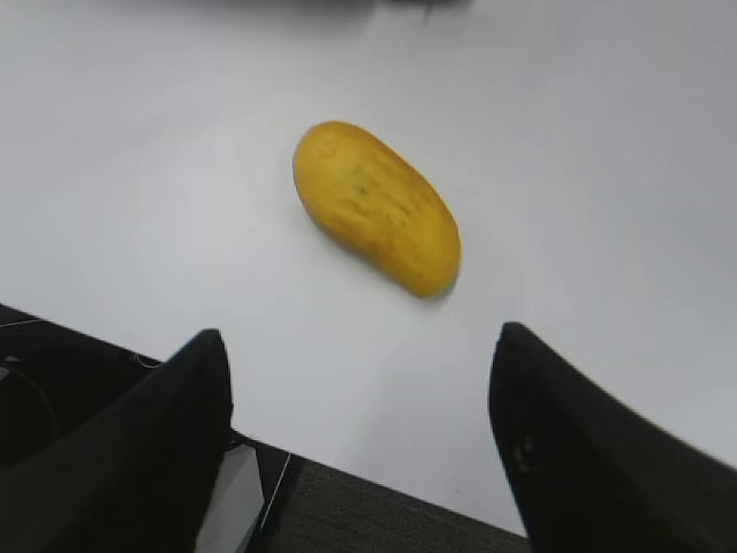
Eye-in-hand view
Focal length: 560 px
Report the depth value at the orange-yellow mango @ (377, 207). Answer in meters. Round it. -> 0.30 m.
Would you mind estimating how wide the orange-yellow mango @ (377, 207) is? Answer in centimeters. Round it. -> 6 cm.
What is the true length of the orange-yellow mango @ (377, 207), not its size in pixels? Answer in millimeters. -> 112 mm.
